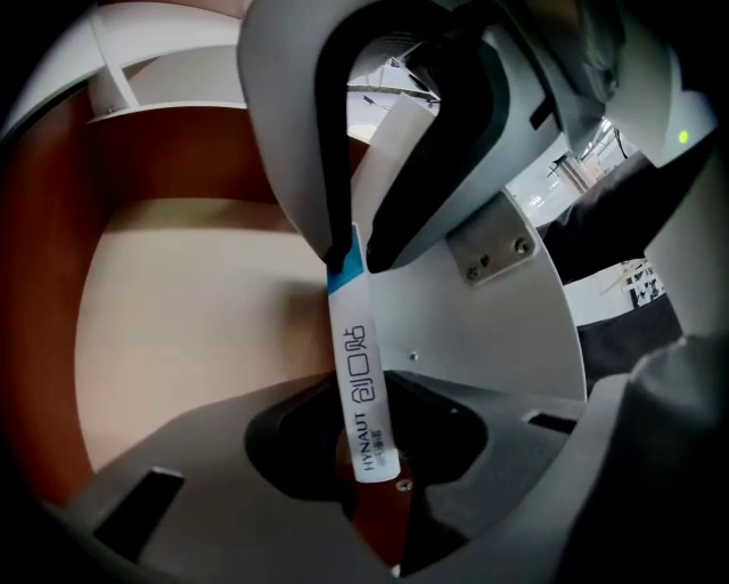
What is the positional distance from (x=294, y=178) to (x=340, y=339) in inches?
2.99

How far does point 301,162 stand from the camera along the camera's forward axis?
3.7cm

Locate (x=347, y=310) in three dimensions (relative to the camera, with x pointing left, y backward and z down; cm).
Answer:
(0.9, -9.5, 1.1)

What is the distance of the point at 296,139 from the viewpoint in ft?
0.107

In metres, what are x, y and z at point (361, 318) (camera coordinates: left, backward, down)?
(0.001, -0.094, 0.015)

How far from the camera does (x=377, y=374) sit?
0.272ft

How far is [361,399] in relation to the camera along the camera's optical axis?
80mm

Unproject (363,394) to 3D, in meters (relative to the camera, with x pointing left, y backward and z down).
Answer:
(0.000, -0.081, 0.053)

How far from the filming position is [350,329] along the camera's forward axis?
0.301 ft

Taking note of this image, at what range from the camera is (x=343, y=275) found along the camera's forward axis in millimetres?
101

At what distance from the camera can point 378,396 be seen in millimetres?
79

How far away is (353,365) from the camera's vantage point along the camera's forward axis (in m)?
0.085

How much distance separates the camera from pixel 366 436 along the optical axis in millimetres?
74
